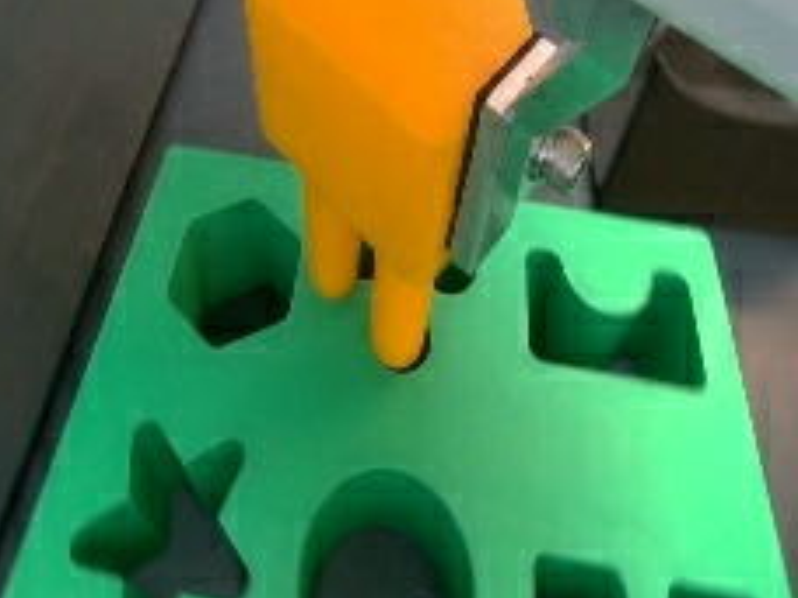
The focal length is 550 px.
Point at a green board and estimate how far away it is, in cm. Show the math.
Pixel: (575, 438)
Opposite edges: (71, 419), (747, 419)
Apparent size = 747 − 71 = 676 px
Physical size ≈ 23.4 cm
Depth = focal length × physical size ÷ apparent size = 550 × 23.4 ÷ 676 = 19.0 cm
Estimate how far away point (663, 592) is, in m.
0.164
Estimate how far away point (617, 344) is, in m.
0.224
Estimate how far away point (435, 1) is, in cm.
13.0
